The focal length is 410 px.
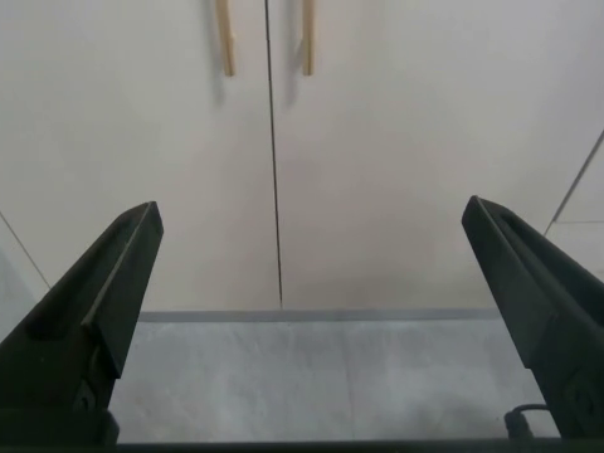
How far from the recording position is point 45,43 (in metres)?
0.373

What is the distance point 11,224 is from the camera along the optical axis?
0.536 meters

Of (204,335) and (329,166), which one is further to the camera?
(204,335)

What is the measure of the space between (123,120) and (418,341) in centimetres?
61.6

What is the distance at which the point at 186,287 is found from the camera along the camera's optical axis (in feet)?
2.064

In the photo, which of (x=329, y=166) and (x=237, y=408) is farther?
(x=237, y=408)

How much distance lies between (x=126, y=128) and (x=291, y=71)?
190 mm

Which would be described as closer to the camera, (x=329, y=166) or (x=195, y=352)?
(x=329, y=166)

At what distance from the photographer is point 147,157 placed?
466 mm

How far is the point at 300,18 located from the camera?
37.2 cm

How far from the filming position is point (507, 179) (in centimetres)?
52.0

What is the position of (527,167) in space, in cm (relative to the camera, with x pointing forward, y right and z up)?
(51.0, 27.5, 7.1)

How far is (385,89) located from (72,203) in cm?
40.6

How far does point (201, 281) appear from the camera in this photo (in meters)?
0.617

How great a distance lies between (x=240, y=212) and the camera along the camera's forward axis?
0.528 m

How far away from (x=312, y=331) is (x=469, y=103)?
1.589 ft

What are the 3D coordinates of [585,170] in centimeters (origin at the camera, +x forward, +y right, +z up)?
(51.9, 35.1, 6.9)

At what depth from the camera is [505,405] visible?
69.3cm

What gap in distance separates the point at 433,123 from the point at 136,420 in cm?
63.0

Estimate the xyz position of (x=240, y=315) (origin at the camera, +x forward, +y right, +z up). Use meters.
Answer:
(0.761, -0.116, -0.166)

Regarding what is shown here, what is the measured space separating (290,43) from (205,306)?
17.35 inches
